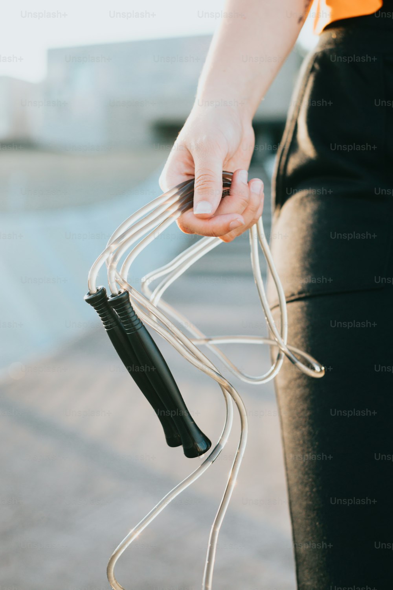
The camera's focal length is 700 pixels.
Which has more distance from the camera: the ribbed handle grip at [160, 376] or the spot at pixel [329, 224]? spot at pixel [329, 224]
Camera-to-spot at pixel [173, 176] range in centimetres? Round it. 62
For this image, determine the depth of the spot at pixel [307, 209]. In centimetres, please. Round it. 66
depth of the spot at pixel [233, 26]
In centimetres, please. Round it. 62
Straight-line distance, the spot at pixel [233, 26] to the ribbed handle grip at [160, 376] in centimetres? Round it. 32
